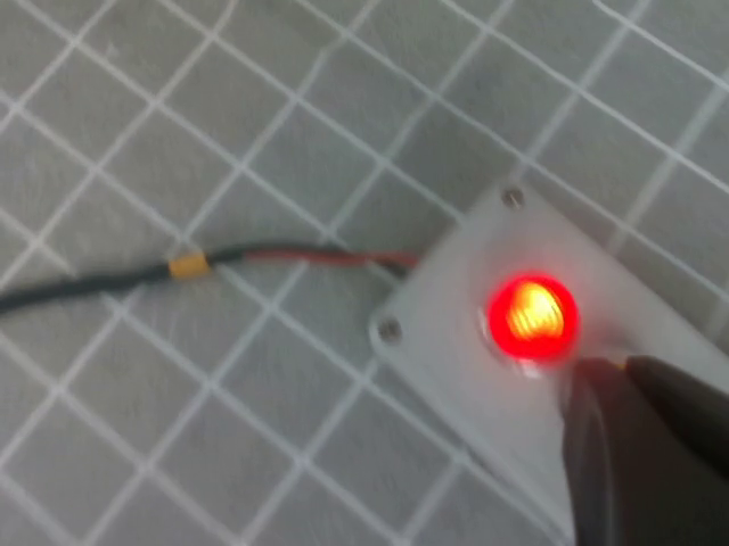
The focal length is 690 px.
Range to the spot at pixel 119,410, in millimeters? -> 290 mm
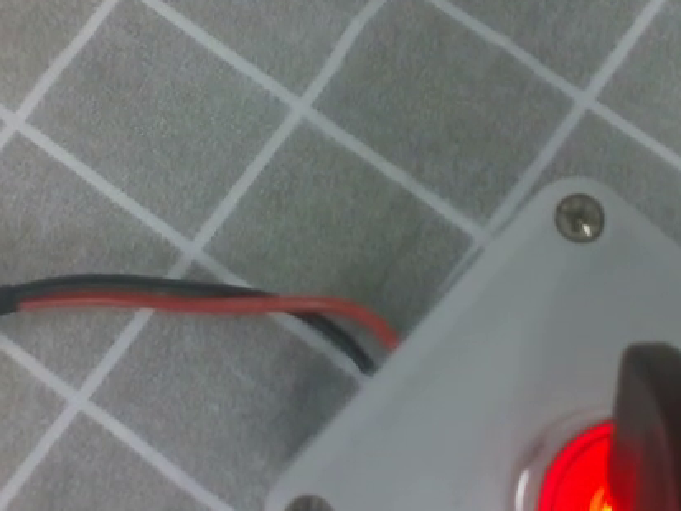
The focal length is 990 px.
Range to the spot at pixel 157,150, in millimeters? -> 210 mm
